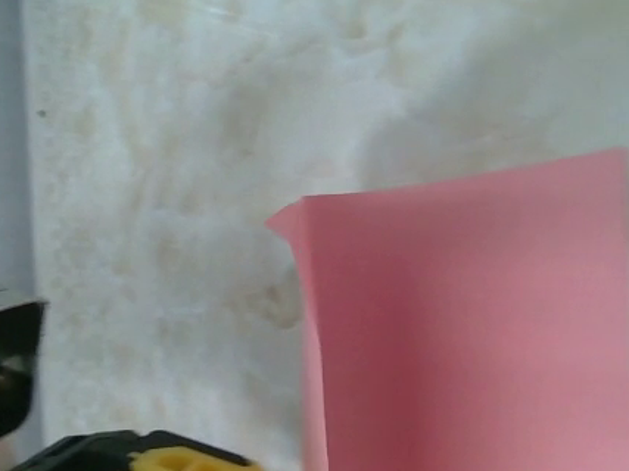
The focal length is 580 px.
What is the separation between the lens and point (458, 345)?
0.582 ft

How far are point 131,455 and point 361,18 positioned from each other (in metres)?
0.173

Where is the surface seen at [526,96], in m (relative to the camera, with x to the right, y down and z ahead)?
(0.059, -0.038, 0.162)

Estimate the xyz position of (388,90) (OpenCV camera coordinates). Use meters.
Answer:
(0.026, -0.050, 0.205)

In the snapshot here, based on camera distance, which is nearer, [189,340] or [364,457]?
[364,457]

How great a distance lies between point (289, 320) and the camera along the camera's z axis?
251 millimetres

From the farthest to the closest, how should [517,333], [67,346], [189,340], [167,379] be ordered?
[67,346] > [167,379] > [189,340] > [517,333]

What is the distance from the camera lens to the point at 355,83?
0.718 feet

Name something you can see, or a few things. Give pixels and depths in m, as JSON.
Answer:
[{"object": "sheet", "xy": [470, 365], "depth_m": 0.174}]

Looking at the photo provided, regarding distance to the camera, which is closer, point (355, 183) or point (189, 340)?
point (355, 183)

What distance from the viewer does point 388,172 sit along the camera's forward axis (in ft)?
0.670

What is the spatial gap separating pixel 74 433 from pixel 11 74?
17.28 inches

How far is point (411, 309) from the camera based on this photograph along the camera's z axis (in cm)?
18.8

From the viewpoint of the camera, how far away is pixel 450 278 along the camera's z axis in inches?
7.13

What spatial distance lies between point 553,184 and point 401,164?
0.188 ft

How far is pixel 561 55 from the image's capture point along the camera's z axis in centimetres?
15.5

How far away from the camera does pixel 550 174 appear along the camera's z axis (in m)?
0.156

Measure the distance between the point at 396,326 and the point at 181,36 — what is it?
0.231 metres
